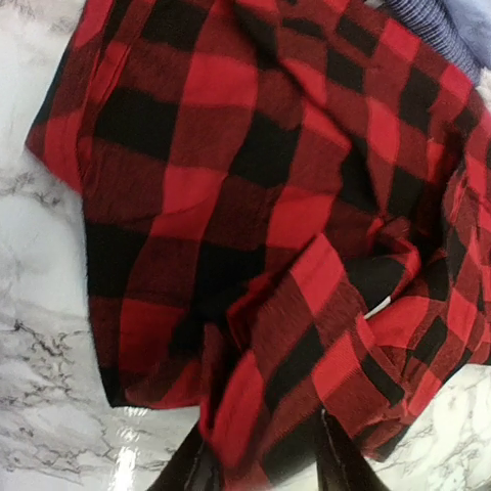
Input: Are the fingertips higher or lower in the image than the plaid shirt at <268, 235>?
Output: lower
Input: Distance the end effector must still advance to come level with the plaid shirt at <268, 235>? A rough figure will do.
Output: 12 centimetres
